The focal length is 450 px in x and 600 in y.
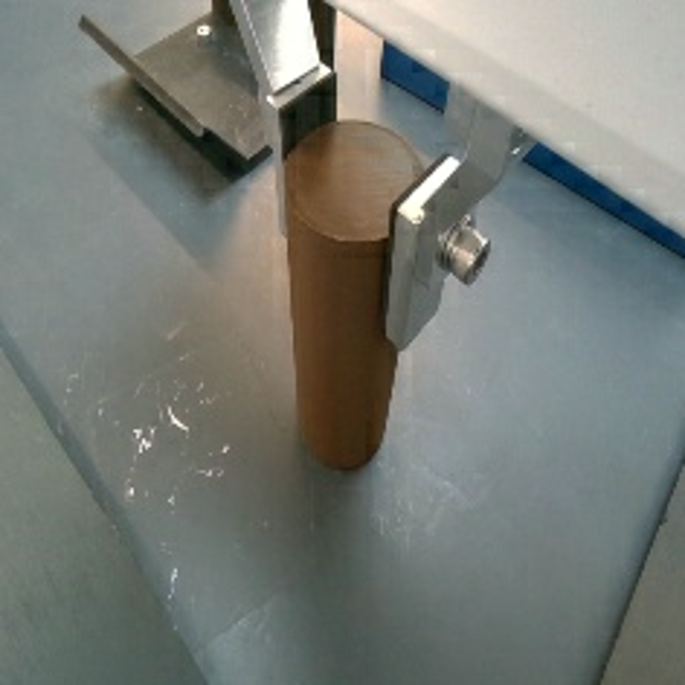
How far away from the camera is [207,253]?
0.810 ft

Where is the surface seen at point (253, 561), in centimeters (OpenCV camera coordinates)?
(-3.5, 6.5, 17.8)

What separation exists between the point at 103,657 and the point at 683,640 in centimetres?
19.0

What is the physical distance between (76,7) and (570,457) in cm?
42.0

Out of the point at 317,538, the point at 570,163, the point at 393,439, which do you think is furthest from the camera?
the point at 570,163

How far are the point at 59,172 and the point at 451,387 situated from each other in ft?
0.814

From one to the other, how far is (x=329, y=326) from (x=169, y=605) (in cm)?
10.5

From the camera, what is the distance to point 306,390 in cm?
17.1

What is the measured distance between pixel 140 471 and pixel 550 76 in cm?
18.5

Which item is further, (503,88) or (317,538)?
(317,538)

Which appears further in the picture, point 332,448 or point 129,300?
point 129,300

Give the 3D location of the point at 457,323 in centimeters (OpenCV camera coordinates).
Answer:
(5.9, -0.7, 23.5)

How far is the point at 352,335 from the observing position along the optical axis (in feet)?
0.457

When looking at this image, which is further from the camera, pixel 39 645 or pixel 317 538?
pixel 317 538

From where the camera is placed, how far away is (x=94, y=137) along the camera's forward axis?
0.936 ft

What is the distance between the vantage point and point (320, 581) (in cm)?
17.6

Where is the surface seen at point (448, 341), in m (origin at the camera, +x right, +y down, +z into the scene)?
(0.054, 0.000, 0.230)

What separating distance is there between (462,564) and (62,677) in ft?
0.461

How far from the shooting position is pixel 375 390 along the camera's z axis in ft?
0.534

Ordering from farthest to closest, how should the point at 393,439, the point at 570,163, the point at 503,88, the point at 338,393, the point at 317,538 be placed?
the point at 570,163 → the point at 393,439 → the point at 317,538 → the point at 338,393 → the point at 503,88

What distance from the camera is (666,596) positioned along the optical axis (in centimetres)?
16.6

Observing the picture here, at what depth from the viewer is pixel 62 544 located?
153 mm

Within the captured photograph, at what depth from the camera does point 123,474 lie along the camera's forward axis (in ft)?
0.625
